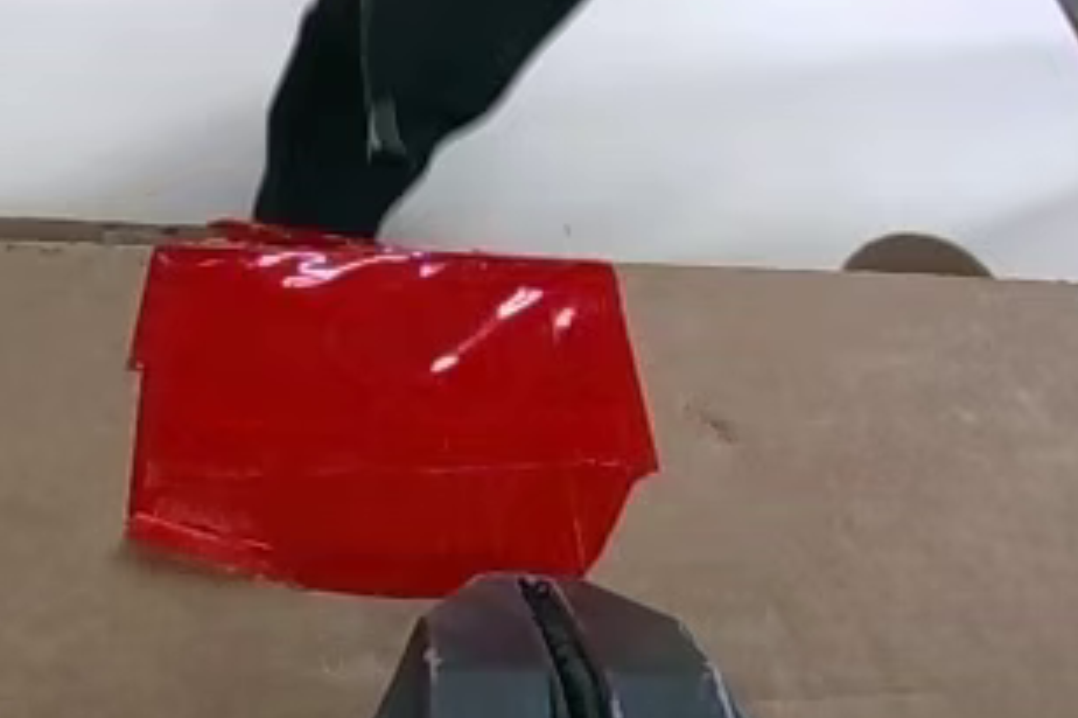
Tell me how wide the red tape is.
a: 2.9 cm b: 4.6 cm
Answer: b
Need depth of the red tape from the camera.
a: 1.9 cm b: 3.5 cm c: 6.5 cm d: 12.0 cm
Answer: d
